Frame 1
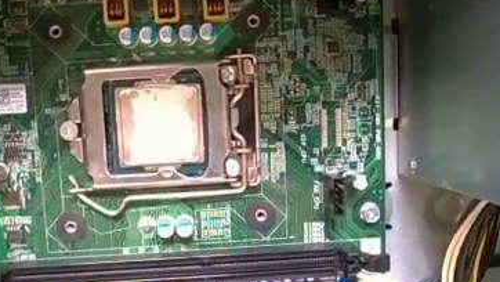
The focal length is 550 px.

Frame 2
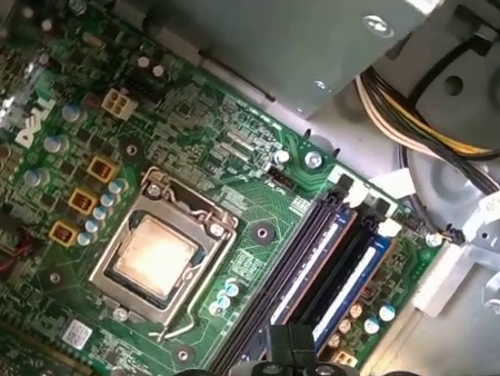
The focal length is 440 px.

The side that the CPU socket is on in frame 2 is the left.
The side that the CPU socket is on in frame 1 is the left.
